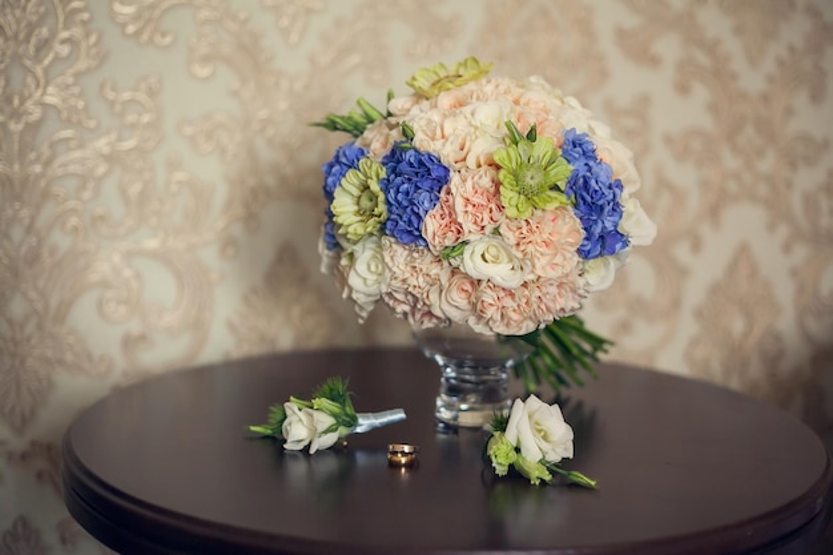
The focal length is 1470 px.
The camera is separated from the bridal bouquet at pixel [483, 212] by 102.8 centimetres.
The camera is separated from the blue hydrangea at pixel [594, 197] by 103.7 centimetres.
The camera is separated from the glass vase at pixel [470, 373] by 115.3 centimetres.
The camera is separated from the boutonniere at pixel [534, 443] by 101.7 centimetres.
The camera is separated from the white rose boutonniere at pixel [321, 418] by 106.4 centimetres.
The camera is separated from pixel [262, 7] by 140.2 centimetres.
